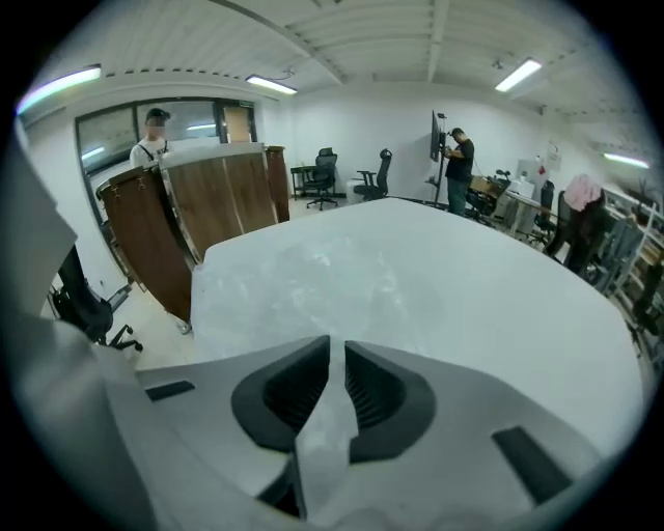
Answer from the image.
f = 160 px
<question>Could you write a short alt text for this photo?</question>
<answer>A gripper holds a piece of clear plastic over a white table in a workshop-like room with people in the background.</answer>
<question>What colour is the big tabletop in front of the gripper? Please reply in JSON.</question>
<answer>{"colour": "white"}</answer>
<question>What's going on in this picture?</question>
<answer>A fisheye view shows a gripper pinching thin, see-through plastic above a white table, while a few people stand around a bright room with office chairs and wood-brown panels.</answer>
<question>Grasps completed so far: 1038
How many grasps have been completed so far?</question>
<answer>1038 grasps</answer>
<question>how far is it the point at column 313, row 140 to the table located at column 445, row 290
Give it in cm. Digits only.</question>
<answer>426.1</answer>
<question>Camera-to-table located at column 445, row 290 range (cm)? Digits only.</question>
<answer>15.8</answer>
